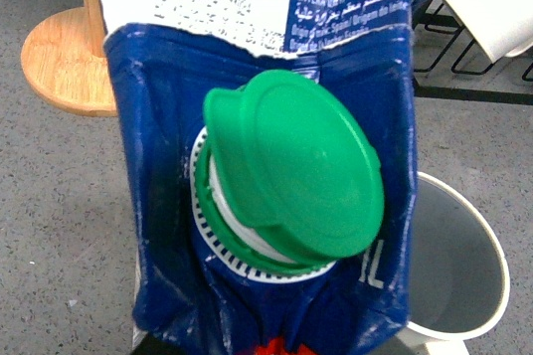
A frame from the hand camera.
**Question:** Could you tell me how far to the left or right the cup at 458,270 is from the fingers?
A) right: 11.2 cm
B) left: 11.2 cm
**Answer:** A

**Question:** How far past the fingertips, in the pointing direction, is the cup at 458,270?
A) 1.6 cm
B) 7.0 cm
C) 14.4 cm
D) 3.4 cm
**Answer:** B

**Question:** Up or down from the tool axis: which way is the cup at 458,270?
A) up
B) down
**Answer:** B

